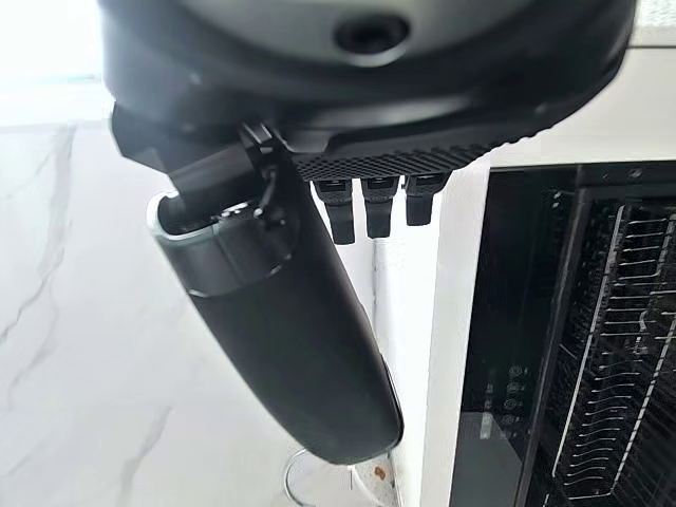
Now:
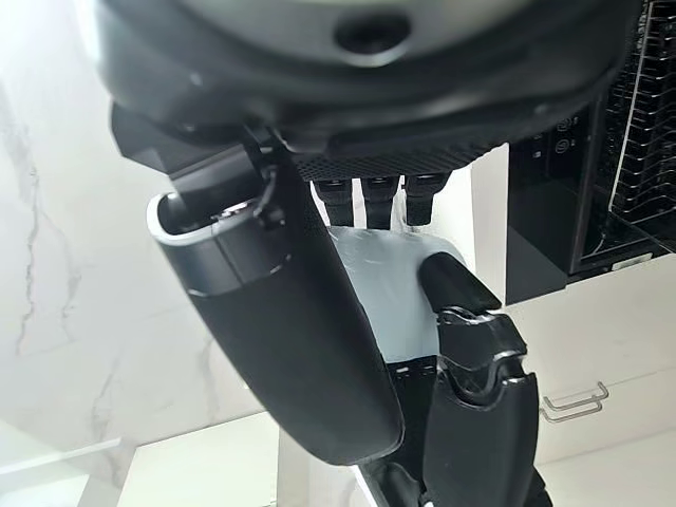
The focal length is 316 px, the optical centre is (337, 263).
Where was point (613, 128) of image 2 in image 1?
[549, 430]
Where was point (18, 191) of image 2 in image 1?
[37, 264]
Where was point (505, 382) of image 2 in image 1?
out of view
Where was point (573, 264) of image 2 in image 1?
out of view
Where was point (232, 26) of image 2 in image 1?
on the gripper
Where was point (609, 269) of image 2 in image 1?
out of view
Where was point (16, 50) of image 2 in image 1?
[96, 165]
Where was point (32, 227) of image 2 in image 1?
[32, 296]
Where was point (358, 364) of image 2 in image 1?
on the gripper
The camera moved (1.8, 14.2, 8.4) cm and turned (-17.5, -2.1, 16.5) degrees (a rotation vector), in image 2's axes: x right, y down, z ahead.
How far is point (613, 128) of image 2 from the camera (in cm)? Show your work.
Same point in image 1: (549, 430)
Lens distortion: small
With the camera's turn undone = (549, 430) rotated by (17.5, 2.1, -16.5) degrees = (573, 262)
Parallax in y = 262 − 128 = 134 px
Pixels from centre = 262 − 263 = -1 px
Depth = (focal length × move down − pixels from centre × move ahead) ÷ parallax = (316 × 14.2 − (-1) × 8.4) ÷ 134 = (4487.2 − (-8.4)) ÷ 134 = 4495.6 ÷ 134 = 33.5 cm
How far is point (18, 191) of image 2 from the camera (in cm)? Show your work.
Same point in image 1: (37, 264)
Lens distortion: small
With the camera's turn undone = (37, 264) rotated by (17.5, 2.1, -16.5) degrees = (56, 251)
Parallax in y = 251 − 191 = 60 px
Pixels from centre = 251 − 263 = -12 px
Depth = (focal length × move down − pixels from centre × move ahead) ÷ parallax = (316 × 14.2 − (-12) × 8.4) ÷ 60 = (4487.2 − (-100.8)) ÷ 60 = 4588 ÷ 60 = 76.5 cm
